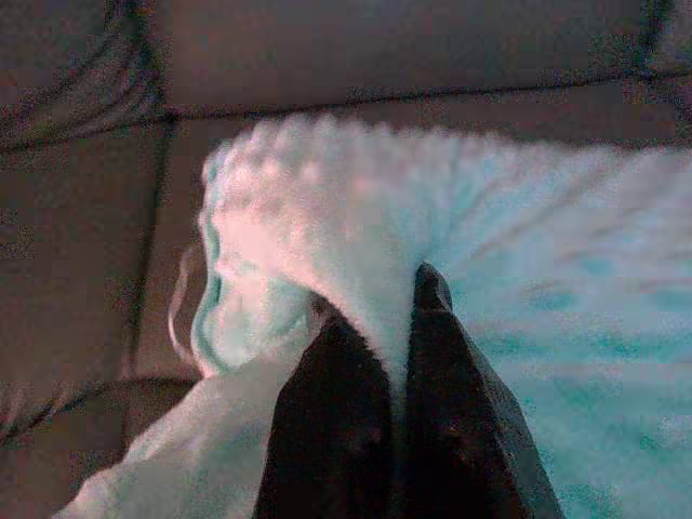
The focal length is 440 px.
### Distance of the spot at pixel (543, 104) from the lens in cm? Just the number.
44.4

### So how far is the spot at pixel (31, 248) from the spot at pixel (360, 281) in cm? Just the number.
40.5

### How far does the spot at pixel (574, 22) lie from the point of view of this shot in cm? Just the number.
43.7

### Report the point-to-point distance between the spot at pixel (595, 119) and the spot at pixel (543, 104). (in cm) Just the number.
5.1

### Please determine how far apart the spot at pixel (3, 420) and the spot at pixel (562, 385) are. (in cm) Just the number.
36.1

